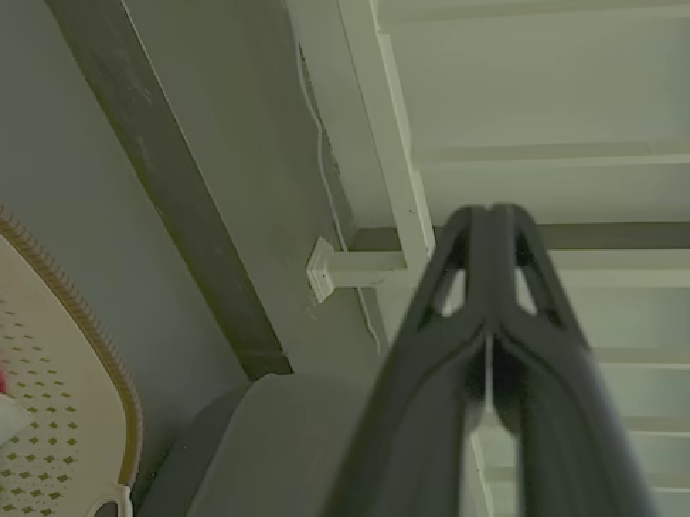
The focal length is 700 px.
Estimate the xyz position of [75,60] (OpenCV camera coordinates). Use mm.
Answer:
(-255, -191, 697)

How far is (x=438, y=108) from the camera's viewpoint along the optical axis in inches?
44.13

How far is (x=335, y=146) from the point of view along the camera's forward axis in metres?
1.174

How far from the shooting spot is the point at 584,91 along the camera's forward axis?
3.379 feet

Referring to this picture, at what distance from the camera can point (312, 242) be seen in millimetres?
1062

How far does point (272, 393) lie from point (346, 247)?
41.2cm

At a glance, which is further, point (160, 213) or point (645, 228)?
point (645, 228)

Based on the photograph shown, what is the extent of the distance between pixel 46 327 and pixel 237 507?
0.265 m

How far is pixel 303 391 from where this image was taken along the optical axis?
78.4 centimetres

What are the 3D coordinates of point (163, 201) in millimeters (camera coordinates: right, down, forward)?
(-197, -65, 812)

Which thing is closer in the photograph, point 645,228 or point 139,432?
point 139,432

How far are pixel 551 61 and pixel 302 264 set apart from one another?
481 millimetres

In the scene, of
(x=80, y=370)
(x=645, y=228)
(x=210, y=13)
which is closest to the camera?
(x=80, y=370)

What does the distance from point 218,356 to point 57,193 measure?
347 mm

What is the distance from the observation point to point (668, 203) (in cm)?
113.2

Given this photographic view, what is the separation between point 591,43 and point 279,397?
65.9 cm

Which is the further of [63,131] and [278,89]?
[278,89]

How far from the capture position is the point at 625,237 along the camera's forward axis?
3.884 ft

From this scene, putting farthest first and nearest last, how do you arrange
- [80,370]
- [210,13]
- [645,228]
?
[645,228]
[210,13]
[80,370]

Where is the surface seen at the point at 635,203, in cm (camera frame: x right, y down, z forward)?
(50.4, -9.4, 115.1)

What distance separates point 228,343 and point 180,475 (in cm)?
24.6

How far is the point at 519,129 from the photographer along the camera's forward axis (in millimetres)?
1112

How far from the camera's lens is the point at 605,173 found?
3.682ft
